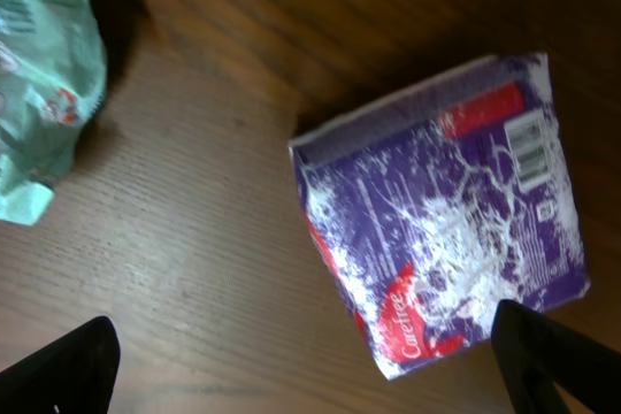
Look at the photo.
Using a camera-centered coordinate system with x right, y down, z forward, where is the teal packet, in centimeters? (-11.4, -5.2, 15.6)
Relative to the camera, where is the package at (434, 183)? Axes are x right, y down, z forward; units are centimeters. (6.0, -0.9, 16.0)
